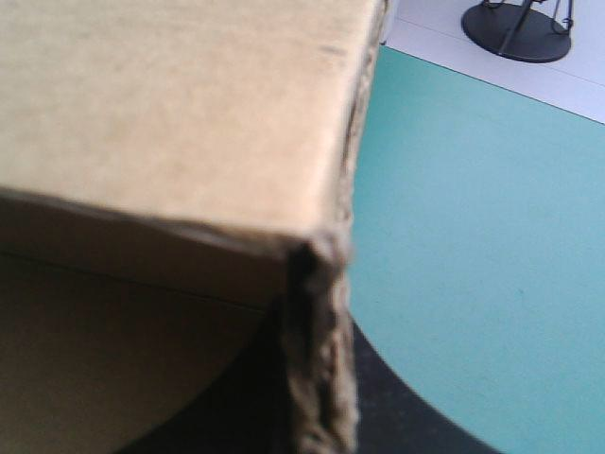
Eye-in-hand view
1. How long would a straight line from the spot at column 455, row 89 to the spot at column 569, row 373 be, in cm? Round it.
26 cm
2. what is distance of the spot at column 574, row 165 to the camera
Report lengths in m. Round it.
0.38 m
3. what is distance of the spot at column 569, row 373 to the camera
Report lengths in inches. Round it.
10 in
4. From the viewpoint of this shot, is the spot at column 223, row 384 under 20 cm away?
Yes
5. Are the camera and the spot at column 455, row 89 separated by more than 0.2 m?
Yes
